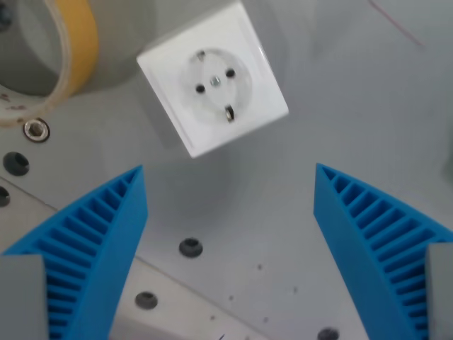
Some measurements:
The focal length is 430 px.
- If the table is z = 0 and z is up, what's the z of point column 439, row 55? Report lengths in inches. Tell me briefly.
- Its height is 0.0 inches.
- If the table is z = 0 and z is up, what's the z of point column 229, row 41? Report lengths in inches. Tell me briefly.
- Its height is 1.9 inches.
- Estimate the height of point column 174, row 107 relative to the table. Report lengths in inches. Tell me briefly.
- It's 1.9 inches up.
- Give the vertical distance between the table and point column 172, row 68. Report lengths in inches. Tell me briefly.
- Its height is 1.9 inches.
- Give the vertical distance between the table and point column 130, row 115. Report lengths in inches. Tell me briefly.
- It's 0.0 inches up.
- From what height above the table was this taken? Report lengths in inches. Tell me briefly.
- The camera is at 10.8 inches.
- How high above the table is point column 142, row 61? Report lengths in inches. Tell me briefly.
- It's 1.8 inches up.
